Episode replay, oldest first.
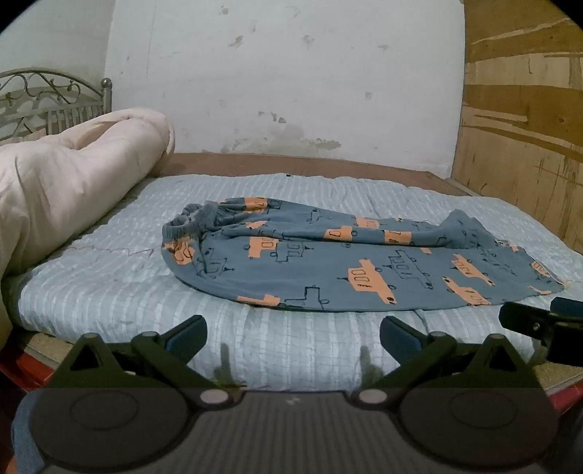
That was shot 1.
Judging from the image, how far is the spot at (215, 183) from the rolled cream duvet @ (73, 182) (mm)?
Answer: 368 mm.
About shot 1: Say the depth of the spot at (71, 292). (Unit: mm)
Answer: 211 mm.
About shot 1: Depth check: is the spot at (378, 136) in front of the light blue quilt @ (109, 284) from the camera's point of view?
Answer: No.
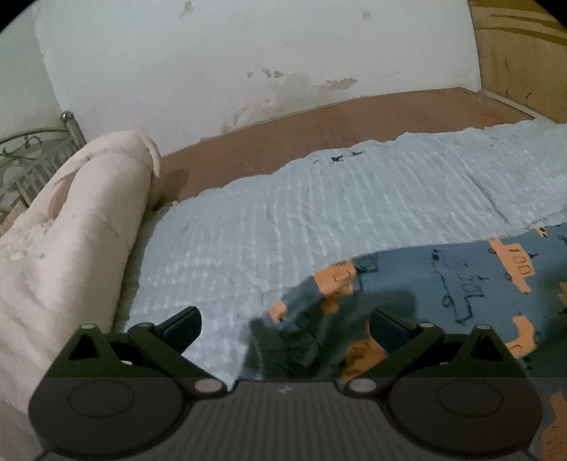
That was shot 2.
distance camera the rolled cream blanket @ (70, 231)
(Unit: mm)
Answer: 300 mm.
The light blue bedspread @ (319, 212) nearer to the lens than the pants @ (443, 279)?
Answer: No.
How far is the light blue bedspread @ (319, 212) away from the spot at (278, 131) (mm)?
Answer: 705 mm.
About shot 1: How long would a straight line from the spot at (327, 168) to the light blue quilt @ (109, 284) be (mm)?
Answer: 1146 mm.
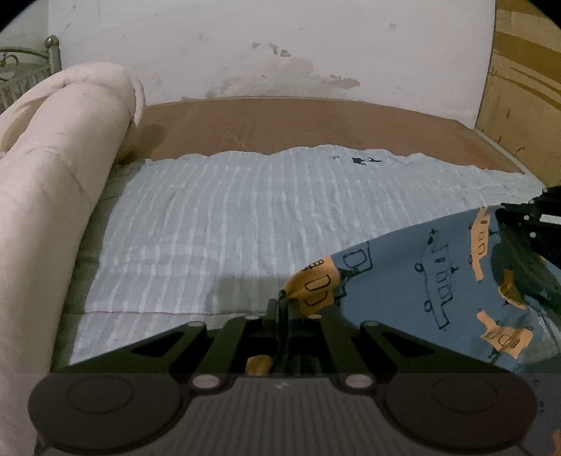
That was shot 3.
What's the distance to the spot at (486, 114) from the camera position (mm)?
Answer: 981 mm.
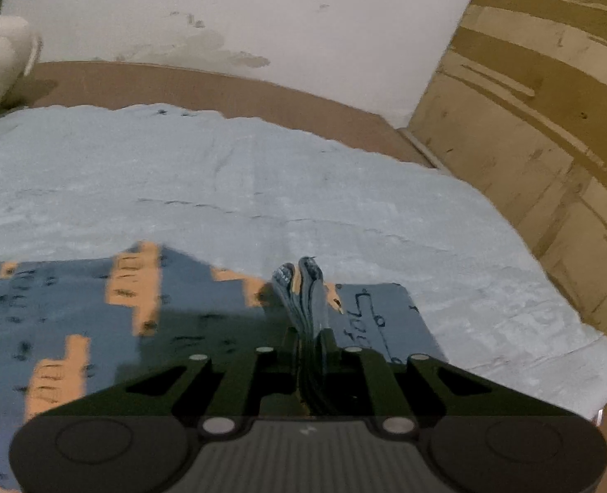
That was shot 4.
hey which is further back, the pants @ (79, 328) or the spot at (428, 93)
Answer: The spot at (428, 93).
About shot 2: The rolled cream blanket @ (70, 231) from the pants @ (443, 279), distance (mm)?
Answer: 486 mm.
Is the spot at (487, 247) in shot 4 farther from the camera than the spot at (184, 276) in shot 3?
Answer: Yes.
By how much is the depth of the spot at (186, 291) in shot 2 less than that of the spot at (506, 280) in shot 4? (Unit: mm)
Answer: 122 mm.
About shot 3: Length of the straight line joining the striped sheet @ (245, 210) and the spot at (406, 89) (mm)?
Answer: 1197 mm.
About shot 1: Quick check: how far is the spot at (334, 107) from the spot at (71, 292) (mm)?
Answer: 1532 mm.
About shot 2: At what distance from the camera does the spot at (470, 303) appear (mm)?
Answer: 184 mm.
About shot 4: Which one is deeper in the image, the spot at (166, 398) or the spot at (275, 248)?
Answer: The spot at (275, 248).
